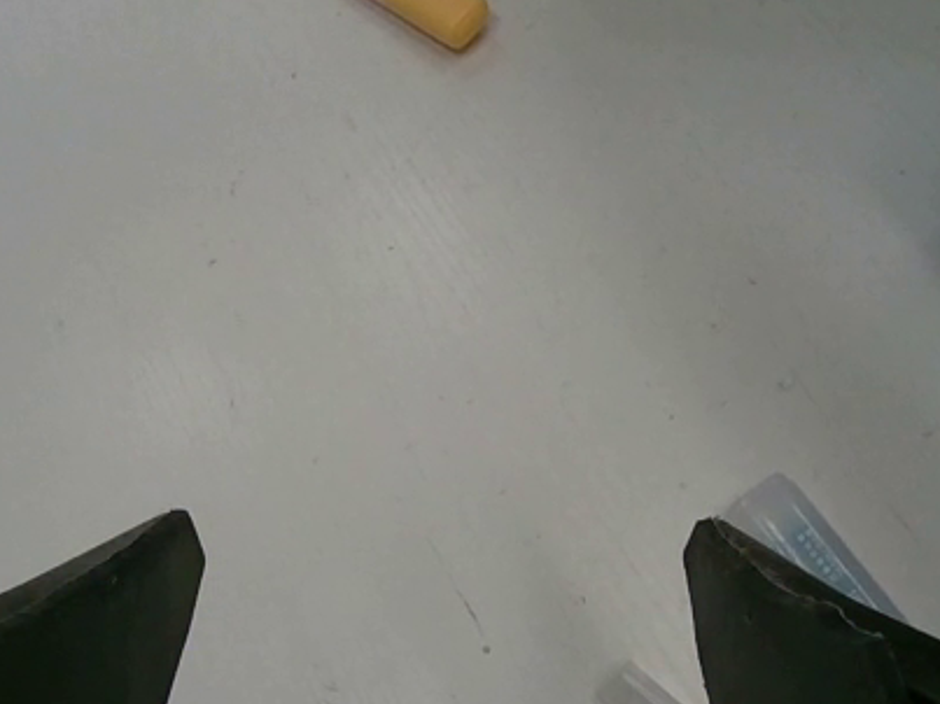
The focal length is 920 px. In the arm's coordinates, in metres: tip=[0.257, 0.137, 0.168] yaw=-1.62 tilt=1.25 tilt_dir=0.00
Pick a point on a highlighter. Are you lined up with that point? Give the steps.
Highlighter: pixel (444, 8)
Spot straight below the gripper: (525, 658)
Error right in the picture: about -0.026 m
Error up in the picture: about 0.247 m
Picture right, in the arm's axes = (cos(yaw), sin(yaw)) = (cos(-1.62), sin(-1.62)) = (-0.049, -0.999)
Picture up, in the arm's axes = (-sin(yaw), cos(yaw)) = (0.999, -0.049)
Move = error right * picture right + error up * picture up = -0.026 * (-0.049, -0.999) + 0.247 * (0.999, -0.049) = (0.248, 0.014) m
New position = tip + move = (0.257, 0.137) + (0.248, 0.014) = (0.505, 0.151) m
Distance to move = sqrt(0.248^2 + 0.014^2) = 0.248 m
Lined up (within 0.02 m)? 0.248 >= 0.02, so no
